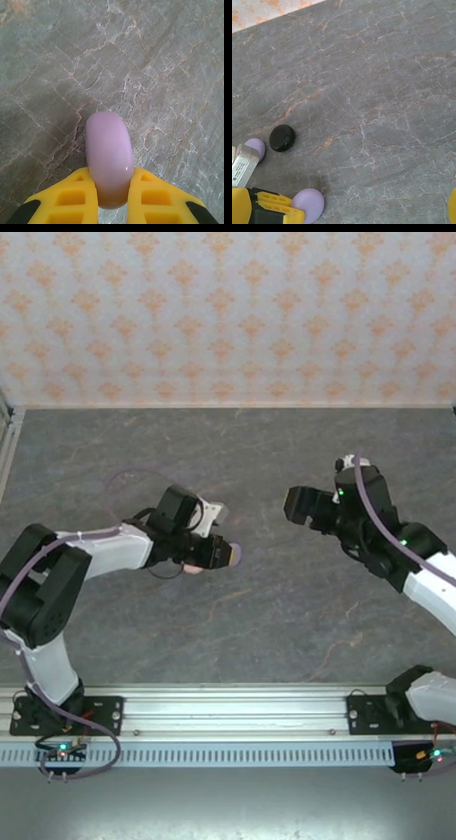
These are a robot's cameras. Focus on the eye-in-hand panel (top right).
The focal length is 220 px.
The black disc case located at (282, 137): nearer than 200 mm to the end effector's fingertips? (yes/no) no
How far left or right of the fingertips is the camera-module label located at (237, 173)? left by 120 mm
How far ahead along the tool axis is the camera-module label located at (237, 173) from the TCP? 117 mm
